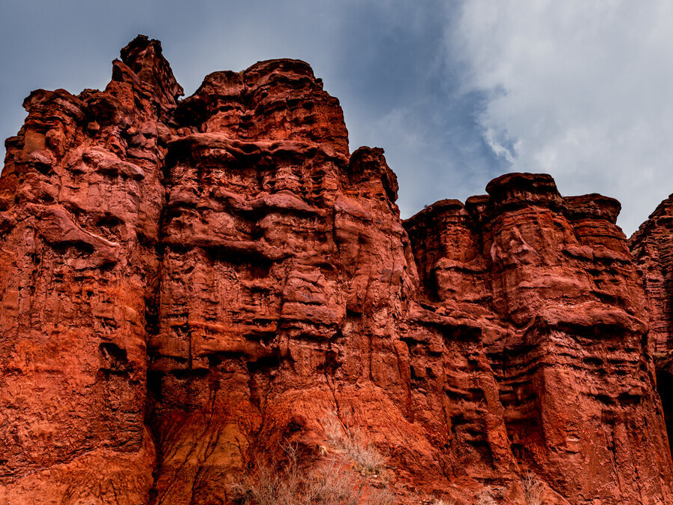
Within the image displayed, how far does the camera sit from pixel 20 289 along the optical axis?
1325cm

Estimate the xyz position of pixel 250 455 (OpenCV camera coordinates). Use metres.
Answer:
(-2.23, 5.26, 14.06)

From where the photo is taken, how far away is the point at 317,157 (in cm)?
1950

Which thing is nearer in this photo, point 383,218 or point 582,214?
point 383,218

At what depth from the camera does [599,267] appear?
71.5ft

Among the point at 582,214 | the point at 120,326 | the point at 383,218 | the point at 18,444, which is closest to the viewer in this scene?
the point at 18,444

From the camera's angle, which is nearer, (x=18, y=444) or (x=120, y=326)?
(x=18, y=444)

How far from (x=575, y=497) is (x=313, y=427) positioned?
9141mm

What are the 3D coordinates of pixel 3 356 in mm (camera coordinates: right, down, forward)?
(-7510, 2340, 12477)

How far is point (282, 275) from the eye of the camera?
17.2 meters

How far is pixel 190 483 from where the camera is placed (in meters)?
13.1

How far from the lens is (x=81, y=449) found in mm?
12552

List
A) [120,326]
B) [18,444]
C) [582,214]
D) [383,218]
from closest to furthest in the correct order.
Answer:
[18,444], [120,326], [383,218], [582,214]

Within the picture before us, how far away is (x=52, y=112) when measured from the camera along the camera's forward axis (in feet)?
51.0

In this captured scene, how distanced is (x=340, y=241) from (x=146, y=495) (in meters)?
9.27

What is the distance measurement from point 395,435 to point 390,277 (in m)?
5.25

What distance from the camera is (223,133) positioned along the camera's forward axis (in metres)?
19.9

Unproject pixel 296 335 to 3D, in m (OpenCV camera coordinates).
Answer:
(-1.18, 2.49, 16.14)

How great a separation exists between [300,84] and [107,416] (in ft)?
49.0

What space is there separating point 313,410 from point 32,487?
667 cm

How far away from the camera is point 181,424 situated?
14796 millimetres

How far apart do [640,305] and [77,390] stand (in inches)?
812
